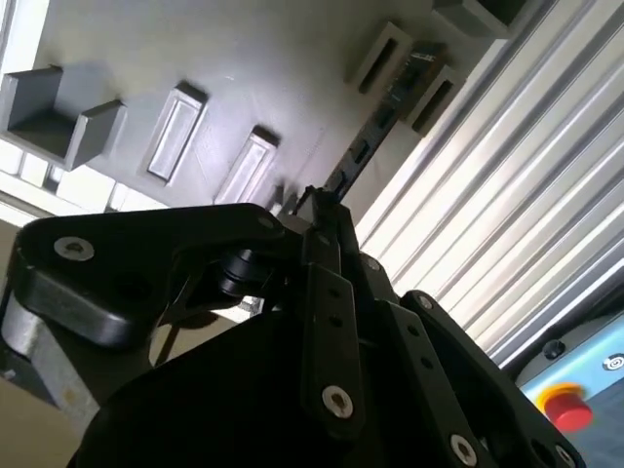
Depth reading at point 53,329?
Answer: 65 mm, roughly.
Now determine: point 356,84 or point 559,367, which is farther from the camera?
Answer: Point 559,367 is the farther one.
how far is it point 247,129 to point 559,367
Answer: The distance is about 281 mm.
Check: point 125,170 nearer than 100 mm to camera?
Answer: No.
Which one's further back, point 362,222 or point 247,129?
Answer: That would be point 362,222.
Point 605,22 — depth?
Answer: I'd say 212 mm.
